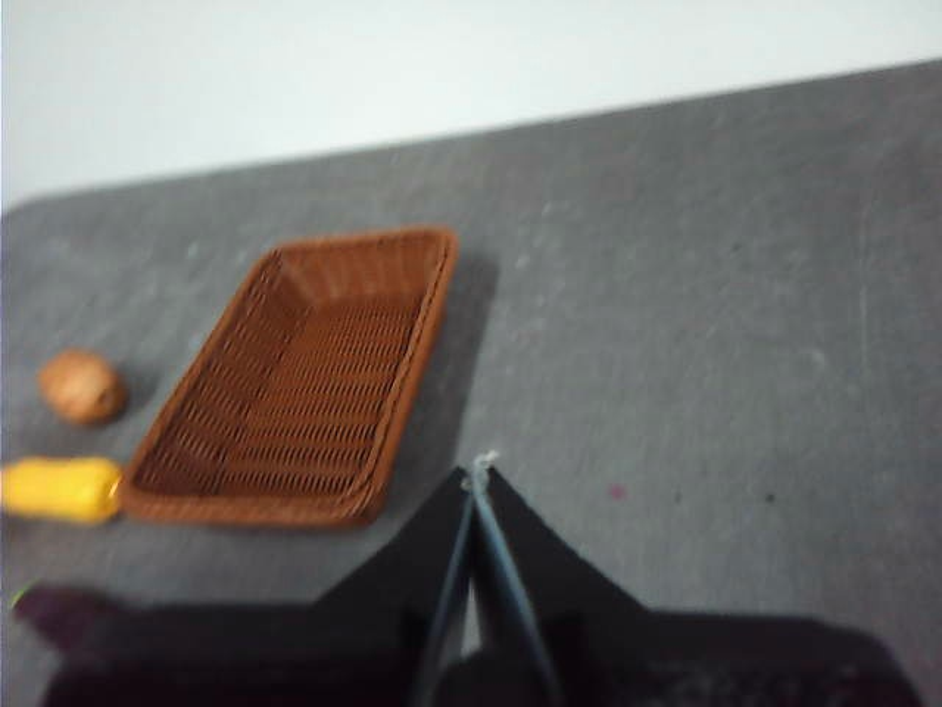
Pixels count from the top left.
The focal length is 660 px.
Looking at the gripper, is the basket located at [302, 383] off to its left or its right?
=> Left.
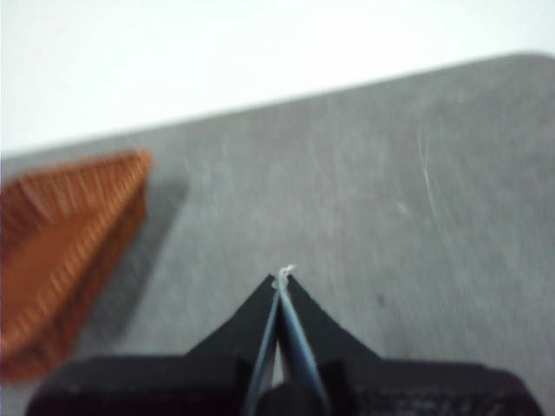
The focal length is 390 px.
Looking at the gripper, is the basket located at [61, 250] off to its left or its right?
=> Left.
